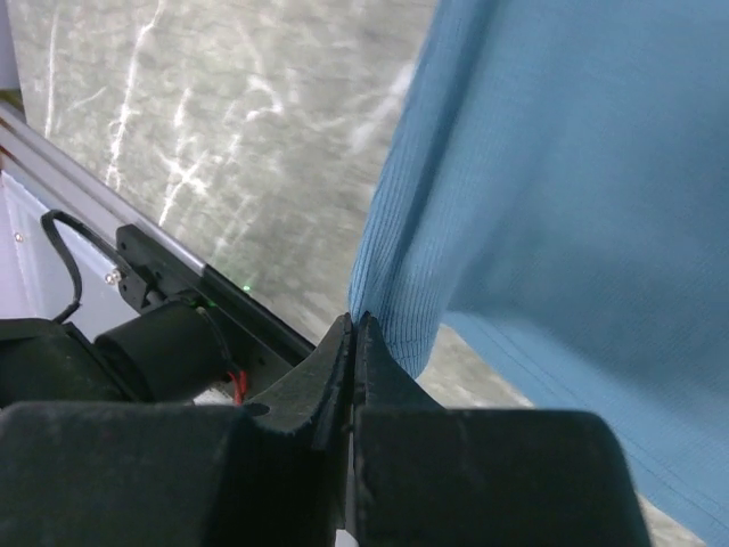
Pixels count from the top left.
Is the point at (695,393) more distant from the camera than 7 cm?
Yes
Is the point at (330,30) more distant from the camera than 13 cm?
Yes
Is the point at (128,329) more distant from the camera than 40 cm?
No
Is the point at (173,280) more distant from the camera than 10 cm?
Yes
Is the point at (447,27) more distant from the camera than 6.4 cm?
Yes
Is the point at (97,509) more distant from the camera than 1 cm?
Yes
